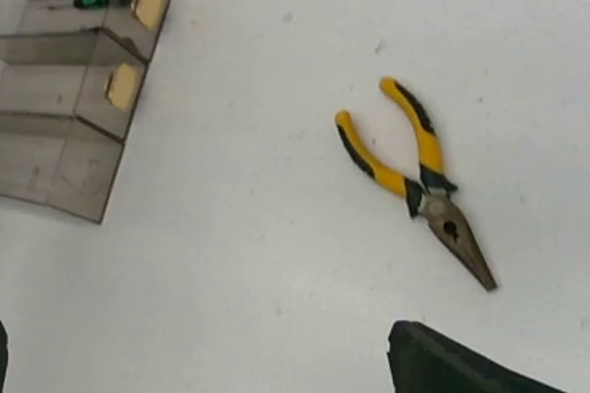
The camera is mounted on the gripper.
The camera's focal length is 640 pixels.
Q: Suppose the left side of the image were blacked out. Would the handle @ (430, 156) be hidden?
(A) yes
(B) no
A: B
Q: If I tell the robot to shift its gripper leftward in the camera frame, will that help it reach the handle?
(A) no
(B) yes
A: A
